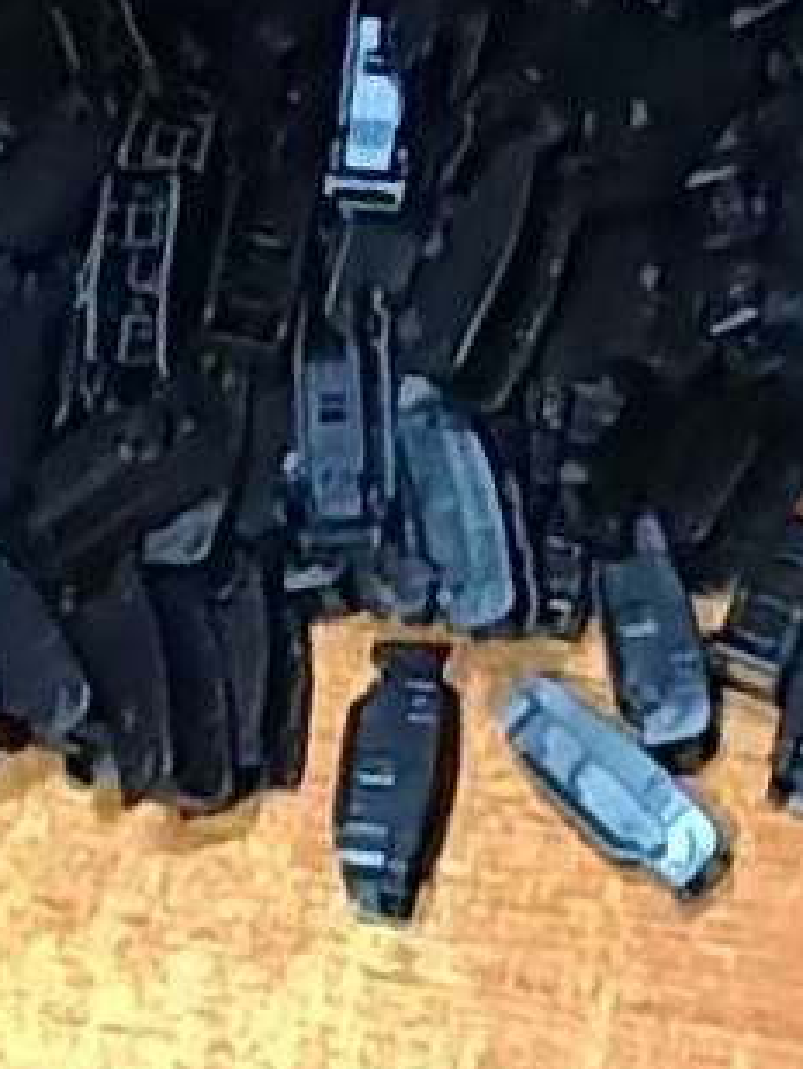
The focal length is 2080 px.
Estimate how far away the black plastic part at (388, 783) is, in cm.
37.7
